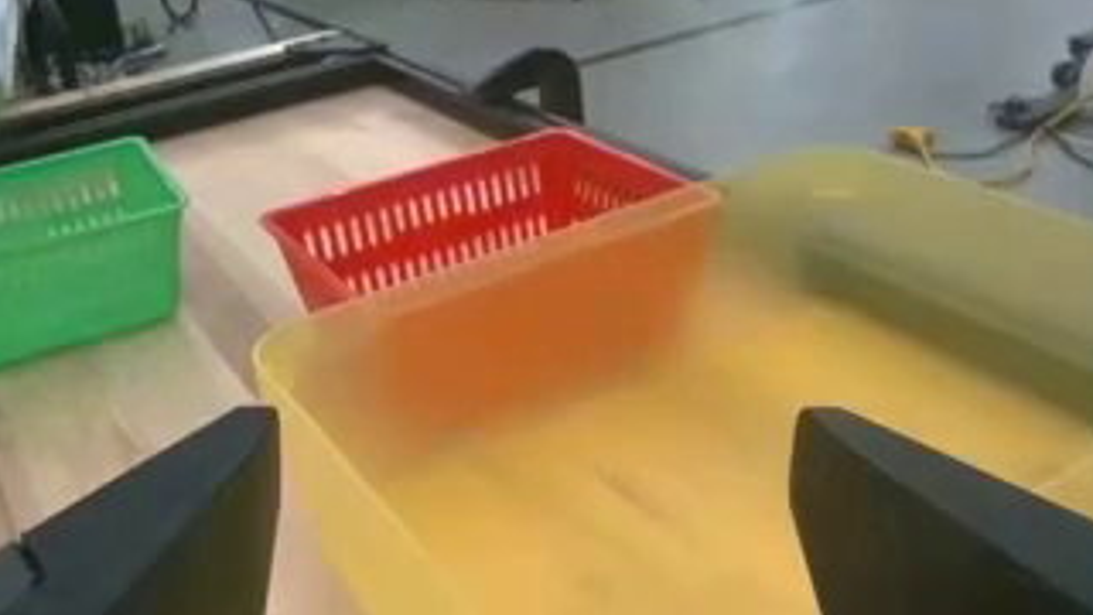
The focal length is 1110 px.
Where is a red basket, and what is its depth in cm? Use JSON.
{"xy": [380, 234], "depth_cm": 47.9}
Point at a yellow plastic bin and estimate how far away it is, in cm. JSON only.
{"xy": [555, 527], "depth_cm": 35.0}
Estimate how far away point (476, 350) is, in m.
0.384
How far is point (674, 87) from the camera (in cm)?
337.4
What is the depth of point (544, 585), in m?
0.327
